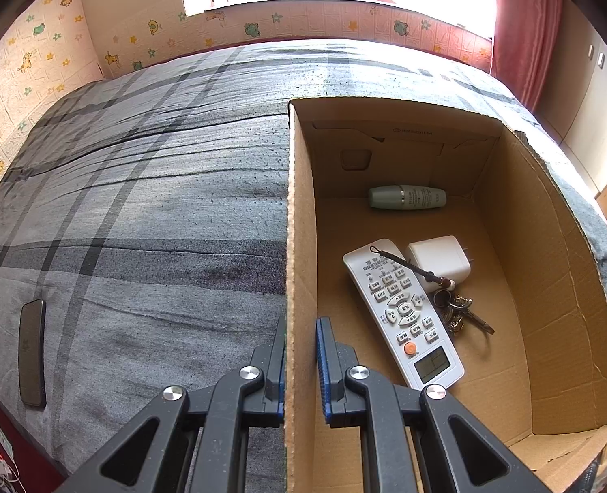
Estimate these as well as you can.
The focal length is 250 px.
Input: For pixel (410, 204) and pixel (217, 101), which is farther from the camera?
Output: Pixel (217, 101), it's more distant.
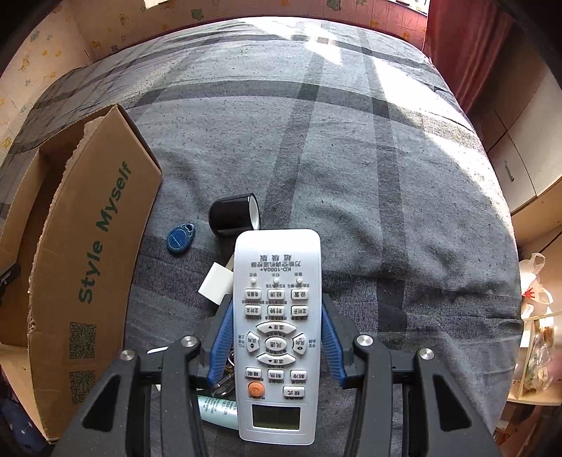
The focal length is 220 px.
Input: For pixel (203, 144) and pixel (261, 59), which is farther from the camera?
Output: Pixel (261, 59), it's more distant.
